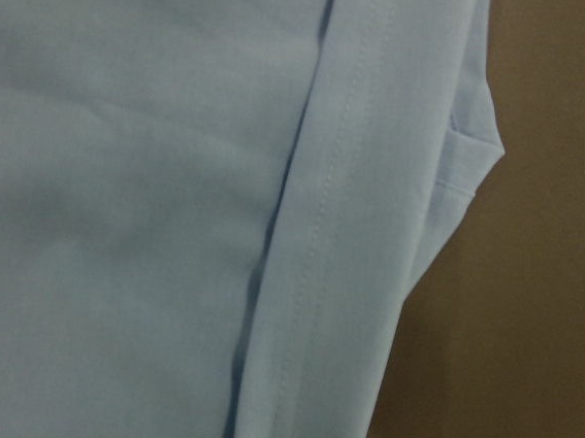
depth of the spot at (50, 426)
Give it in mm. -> Looking through the camera, the spot at (50, 426) is about 132 millimeters away.
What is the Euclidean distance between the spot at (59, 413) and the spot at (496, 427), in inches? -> The vector from the spot at (59, 413) to the spot at (496, 427) has a length of 5.5 inches.
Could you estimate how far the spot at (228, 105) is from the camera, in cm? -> In this image, the depth of the spot at (228, 105) is roughly 14.4 centimeters.
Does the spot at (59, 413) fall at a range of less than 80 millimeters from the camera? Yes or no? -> no
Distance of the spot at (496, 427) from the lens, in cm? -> Seen from the camera, the spot at (496, 427) lies at a depth of 16.4 centimeters.
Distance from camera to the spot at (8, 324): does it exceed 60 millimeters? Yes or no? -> yes
